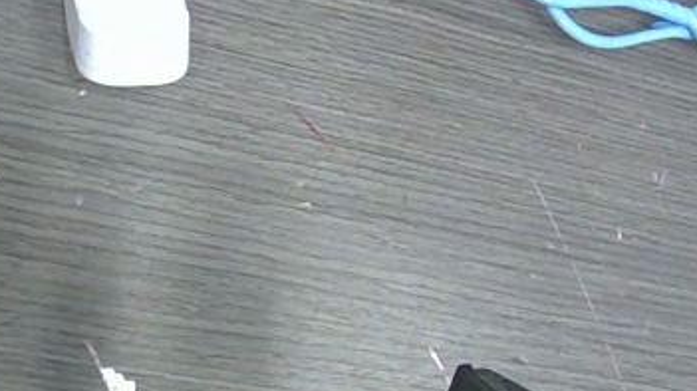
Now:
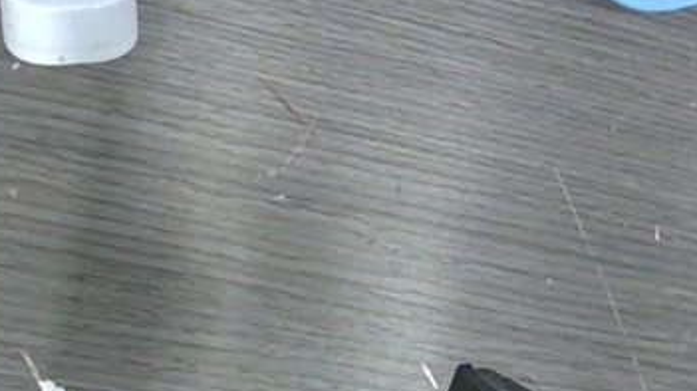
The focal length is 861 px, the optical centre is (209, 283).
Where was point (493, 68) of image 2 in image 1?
[479, 96]
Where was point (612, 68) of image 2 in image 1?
[576, 96]
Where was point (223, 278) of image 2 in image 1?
[259, 275]
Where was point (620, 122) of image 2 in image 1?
[584, 140]
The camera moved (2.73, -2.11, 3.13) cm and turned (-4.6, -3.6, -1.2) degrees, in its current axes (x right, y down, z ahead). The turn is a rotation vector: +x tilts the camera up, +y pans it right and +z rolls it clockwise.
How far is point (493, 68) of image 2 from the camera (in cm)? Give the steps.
Match in image 1: (479, 96)
Lens distortion: small
Without the rotation = (479, 96) rotated by (4.6, 3.6, 1.2) degrees = (551, 24)
Shift in x = 551 − 493 = 58 px
Pixels from centre = 551 − 209 = 342 px
Depth = (focal length × move right − pixels from centre × move ahead) ÷ shift = (861 × 2.73 − 342 × 3.13) ÷ 58 = (2350.53 − 1070.46) ÷ 58 = 1280.07 ÷ 58 = 22.1 cm
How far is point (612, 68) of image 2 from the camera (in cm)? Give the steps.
Match in image 1: (576, 96)
Lens distortion: small
Without the rotation = (576, 96) rotated by (4.6, 3.6, 1.2) degrees = (655, 24)
Shift in y = 24 − 68 = -44 px
Pixels from centre = 24 − 283 = -259 px
Depth = (focal length × move down − pixels from centre × move ahead) ÷ shift = (861 × (-2.11) − (-259) × 3.13) ÷ (-44) = (-1816.71 − (-810.67)) ÷ (-44) = -1006.04 ÷ (-44) = 22.9 cm
